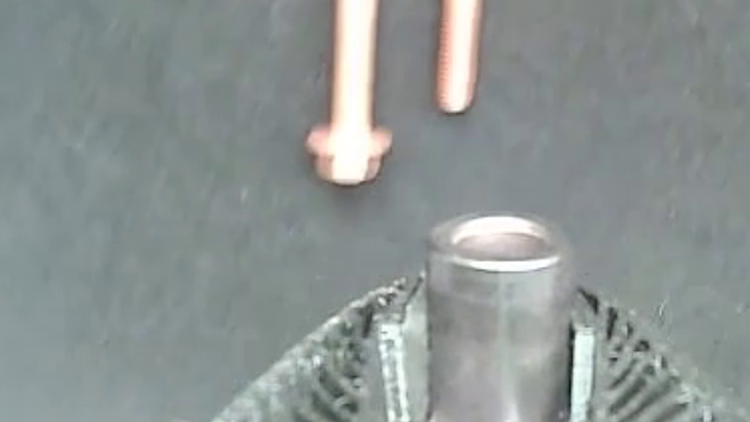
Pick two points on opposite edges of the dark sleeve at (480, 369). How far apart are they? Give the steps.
Real size: about 1.9 cm
Edge pixels: (429, 369), (570, 369)
Size in pixels = 570 - 429 = 141 px
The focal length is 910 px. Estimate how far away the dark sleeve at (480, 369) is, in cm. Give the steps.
Distance = focal length * real size / size in pixels = 910 * 1.9 / 141 = 12.3 cm
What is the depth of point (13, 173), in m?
0.25
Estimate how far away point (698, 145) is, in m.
0.24
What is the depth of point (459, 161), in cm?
24.5
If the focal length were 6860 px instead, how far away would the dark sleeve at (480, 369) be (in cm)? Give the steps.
Distance = focal length * real size / size in pixels = 6860 * 1.9 / 141 = 92.4 cm
